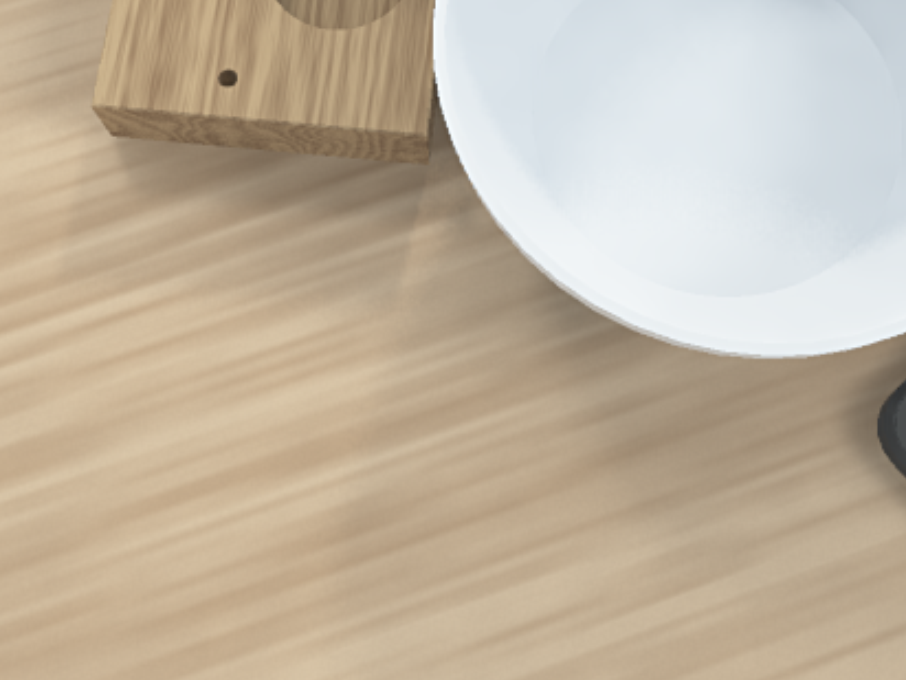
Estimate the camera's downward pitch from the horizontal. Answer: approximately 78 degrees
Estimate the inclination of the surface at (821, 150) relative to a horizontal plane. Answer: approximately 0 degrees
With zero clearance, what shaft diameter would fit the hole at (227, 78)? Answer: approximately 0.4 centimetres
